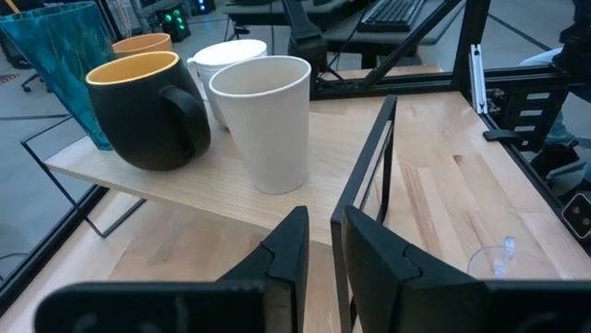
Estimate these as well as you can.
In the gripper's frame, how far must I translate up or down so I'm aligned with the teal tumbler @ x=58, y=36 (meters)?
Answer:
Up by 0.080 m.
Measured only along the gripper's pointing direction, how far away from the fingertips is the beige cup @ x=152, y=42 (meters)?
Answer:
0.346 m.
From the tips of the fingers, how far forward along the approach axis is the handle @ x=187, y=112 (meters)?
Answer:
0.168 m.
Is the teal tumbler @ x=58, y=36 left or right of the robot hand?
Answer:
Left.
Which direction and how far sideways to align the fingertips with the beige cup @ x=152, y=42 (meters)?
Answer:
Left by 0.211 m.
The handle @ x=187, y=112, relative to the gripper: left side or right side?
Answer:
Left.
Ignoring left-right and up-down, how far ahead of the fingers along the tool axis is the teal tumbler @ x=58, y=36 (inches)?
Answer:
9.1 in.
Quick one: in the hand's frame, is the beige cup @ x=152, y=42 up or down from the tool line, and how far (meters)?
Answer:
Up by 0.081 m.
